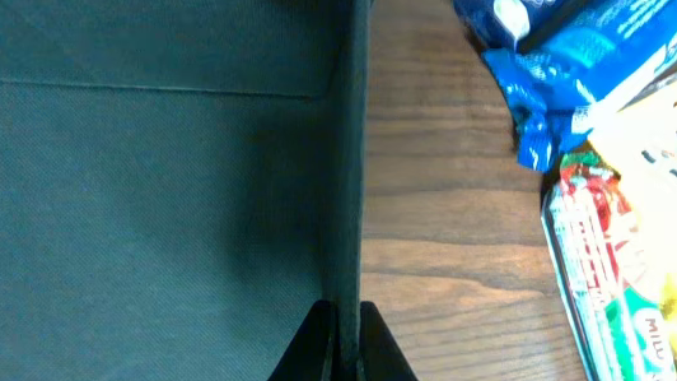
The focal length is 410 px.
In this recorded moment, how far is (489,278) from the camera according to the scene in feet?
0.607

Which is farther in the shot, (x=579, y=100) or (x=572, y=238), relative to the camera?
(x=572, y=238)

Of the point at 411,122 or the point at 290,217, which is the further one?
the point at 411,122

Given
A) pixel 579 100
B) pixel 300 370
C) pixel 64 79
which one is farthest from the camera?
pixel 579 100

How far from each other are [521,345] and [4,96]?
224 mm

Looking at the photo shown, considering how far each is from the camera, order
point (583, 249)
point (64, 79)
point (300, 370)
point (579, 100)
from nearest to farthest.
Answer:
point (300, 370) → point (64, 79) → point (579, 100) → point (583, 249)

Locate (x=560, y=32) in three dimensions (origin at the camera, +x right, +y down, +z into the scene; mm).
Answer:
(88, -63, 160)

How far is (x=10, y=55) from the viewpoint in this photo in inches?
4.59

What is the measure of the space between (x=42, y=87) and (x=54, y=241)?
0.051 metres

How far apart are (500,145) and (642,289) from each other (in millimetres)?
84

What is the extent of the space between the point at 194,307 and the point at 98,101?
0.077 m

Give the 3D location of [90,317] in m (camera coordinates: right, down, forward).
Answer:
(-0.082, 0.042, 0.138)

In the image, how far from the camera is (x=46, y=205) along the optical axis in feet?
0.445

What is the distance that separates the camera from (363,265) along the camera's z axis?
0.172 m

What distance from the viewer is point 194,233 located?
0.469 ft

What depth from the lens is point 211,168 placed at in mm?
144

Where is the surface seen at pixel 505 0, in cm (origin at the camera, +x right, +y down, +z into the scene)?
(6.8, -7.7, 16.3)

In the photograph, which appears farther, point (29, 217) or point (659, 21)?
point (659, 21)

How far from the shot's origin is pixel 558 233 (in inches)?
7.28

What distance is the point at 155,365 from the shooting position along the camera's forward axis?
0.142 metres

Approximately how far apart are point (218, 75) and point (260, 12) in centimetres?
4.1

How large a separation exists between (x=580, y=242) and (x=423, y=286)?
71 mm

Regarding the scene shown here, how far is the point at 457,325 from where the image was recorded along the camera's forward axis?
7.13 inches
